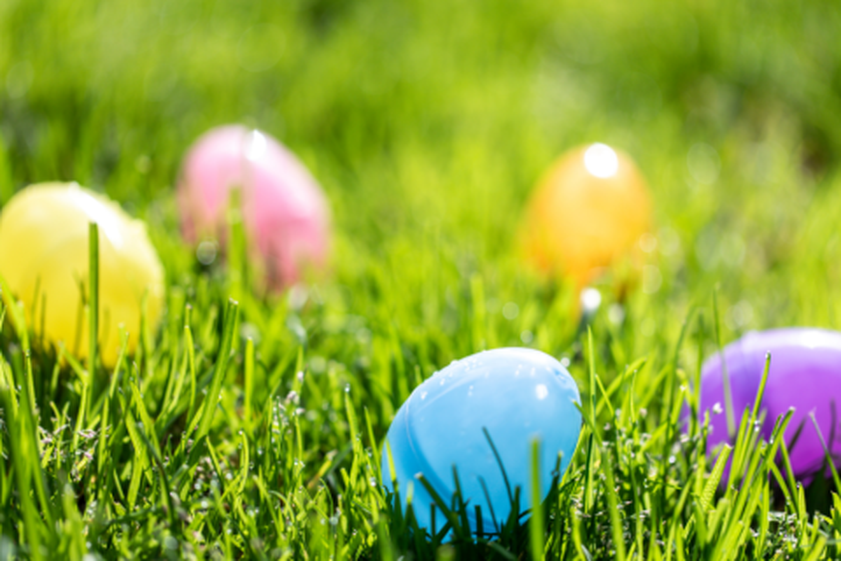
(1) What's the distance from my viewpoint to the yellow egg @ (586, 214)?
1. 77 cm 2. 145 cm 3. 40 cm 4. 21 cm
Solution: 3
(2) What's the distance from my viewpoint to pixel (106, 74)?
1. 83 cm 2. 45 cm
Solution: 2
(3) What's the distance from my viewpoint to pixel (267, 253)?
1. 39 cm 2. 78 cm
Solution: 1
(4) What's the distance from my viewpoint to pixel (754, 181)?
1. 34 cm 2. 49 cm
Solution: 2
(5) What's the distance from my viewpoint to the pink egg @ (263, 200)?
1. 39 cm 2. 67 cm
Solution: 1
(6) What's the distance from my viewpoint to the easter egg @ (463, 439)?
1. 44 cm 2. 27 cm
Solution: 2
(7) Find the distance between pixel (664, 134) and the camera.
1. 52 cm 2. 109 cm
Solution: 1
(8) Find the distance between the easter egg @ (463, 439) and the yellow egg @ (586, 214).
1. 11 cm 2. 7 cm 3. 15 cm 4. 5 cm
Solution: 3
